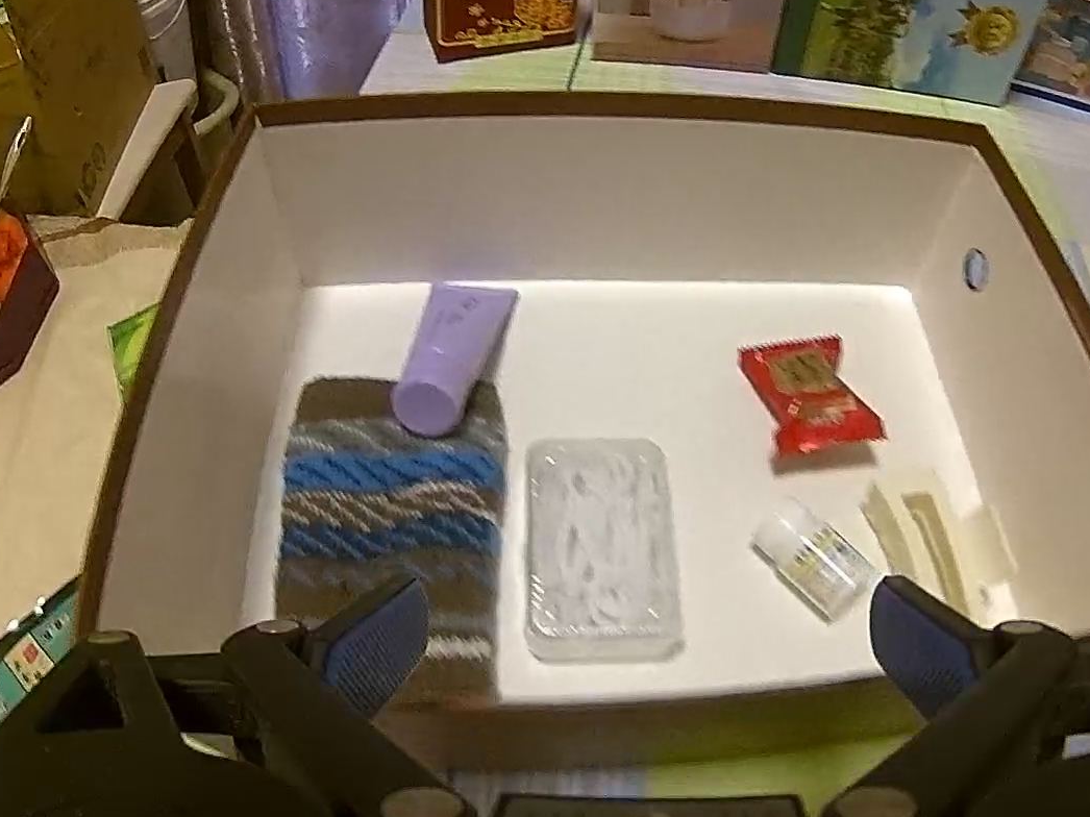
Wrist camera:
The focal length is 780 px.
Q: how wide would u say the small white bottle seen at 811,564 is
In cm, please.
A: I'd put it at 3.0 centimeters.
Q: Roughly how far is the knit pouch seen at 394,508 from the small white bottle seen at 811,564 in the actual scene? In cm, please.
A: About 16.4 centimeters.
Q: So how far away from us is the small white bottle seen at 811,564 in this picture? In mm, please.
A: Roughly 295 millimeters.
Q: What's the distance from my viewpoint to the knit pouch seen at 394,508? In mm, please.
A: 289 millimeters or so.
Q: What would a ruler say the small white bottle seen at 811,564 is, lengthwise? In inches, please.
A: 2.0 inches or so.
